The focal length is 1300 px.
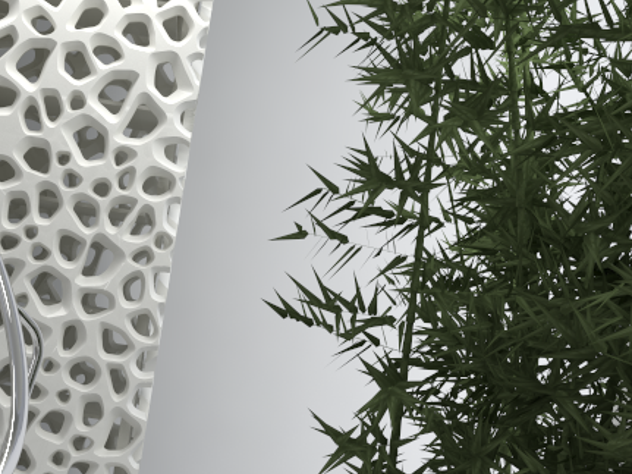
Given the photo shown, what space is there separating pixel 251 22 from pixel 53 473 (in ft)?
11.5

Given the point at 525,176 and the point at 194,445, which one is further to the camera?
the point at 194,445

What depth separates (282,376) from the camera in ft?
26.6

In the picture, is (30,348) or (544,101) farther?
(30,348)

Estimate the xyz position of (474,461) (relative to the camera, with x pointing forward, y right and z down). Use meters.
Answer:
(2.97, 0.36, 0.51)

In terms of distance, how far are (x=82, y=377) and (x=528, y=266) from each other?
5223mm

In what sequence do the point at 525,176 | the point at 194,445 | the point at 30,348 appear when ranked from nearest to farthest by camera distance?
the point at 525,176, the point at 30,348, the point at 194,445

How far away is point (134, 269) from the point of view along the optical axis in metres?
5.79

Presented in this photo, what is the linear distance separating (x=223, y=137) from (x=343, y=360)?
1.58 meters

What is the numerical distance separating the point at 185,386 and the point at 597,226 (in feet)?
18.3

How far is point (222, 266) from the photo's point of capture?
26.6 ft

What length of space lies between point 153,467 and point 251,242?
1.53 m

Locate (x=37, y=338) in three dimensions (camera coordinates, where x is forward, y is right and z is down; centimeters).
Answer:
(463, -101, 36)

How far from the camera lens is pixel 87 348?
5756 millimetres

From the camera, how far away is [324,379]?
321 inches

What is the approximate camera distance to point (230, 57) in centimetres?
817

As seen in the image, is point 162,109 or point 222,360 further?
point 222,360

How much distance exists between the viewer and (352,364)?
8169 mm

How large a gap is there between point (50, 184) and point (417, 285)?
3.10m

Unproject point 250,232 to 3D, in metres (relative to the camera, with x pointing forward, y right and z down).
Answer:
(8.13, -0.41, -0.03)

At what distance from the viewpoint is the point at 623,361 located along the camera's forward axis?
8.71 ft

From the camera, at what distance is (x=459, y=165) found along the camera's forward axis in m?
3.77

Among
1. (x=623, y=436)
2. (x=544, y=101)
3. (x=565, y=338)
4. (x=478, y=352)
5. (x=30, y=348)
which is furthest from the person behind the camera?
(x=30, y=348)
